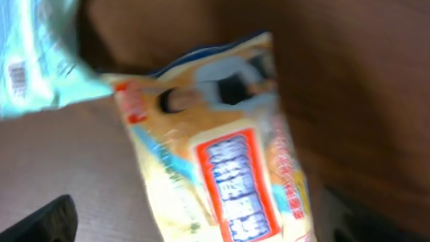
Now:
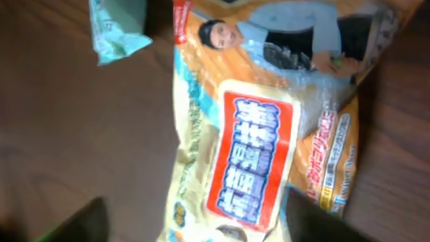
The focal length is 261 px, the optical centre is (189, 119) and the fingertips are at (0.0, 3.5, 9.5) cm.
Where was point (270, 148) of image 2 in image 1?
[248, 170]
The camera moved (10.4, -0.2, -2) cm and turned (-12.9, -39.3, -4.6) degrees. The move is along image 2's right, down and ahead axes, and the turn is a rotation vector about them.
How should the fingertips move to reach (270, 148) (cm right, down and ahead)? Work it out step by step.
Match in image 1: (248, 170)
Lens distortion: small
Without the rotation = (248, 170) rotated by (12.9, 39.3, 4.6) degrees = (511, 136)
Parallax in x = 511 - 270 = 241 px
Pixels from centre = 511 - 189 = 322 px
Depth = (focal length · move right - pixels from centre · move ahead) / parallax = (261 · 10.4 - 322 · (-2)) / 241 = (2714.4 - (-644)) / 241 = 3358.4 / 241 = 13.9 cm
Right of the camera = (x - centre x) · depth / focal length = (270 - 189) · 13.9 / 261 = 4.3 cm
Down from the camera = (y - centre y) · depth / focal length = (148 - 119) · 13.9 / 261 = 1.5 cm
From the fingertips = (right, down, depth) - fingertips = (4.3, 1.5, 13.9) - (0.0, 3.5, 9.5) = (4.3, -2.0, 4.4) cm
If I closed now, would that point be between the fingertips? no
